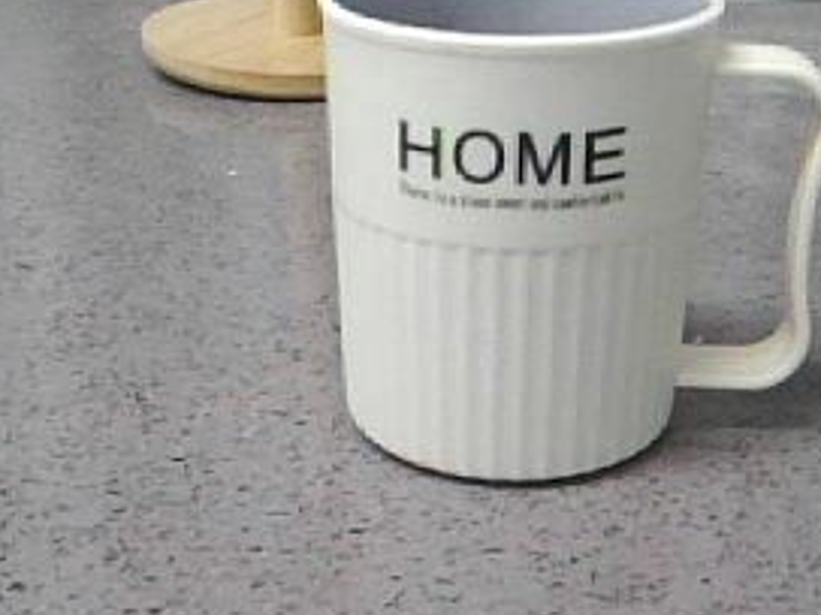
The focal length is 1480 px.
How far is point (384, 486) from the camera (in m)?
0.318
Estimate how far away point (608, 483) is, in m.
0.322
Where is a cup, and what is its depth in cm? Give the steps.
Location: (523, 218)
Edge pixels: (333, 228), (815, 202)
Size in pixels = √((815 − 333)² + (228 − 202)²) = 483 px
Physical size ≈ 10.3 cm
Distance = focal length × physical size / size in pixels = 1480 × 10.3 / 483 = 31.6 cm
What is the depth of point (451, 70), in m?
0.278
